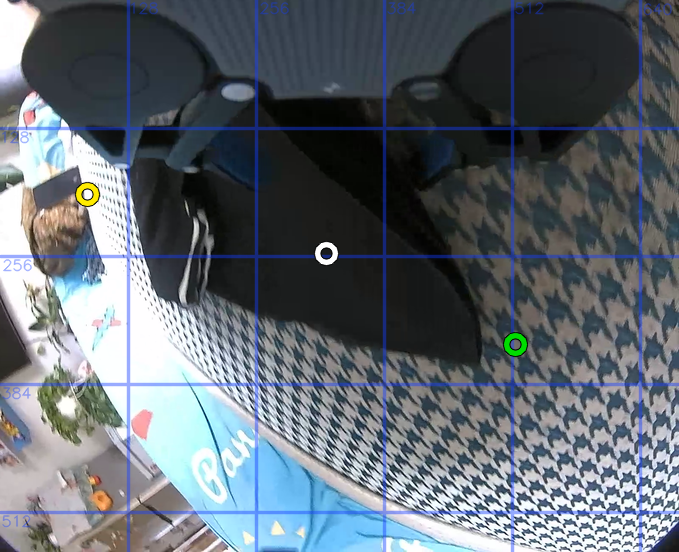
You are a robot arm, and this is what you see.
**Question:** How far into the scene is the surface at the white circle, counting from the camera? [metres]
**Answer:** 0.200

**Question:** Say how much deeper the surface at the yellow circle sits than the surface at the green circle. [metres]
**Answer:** 0.430

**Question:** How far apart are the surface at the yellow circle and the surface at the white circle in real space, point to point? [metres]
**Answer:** 0.725

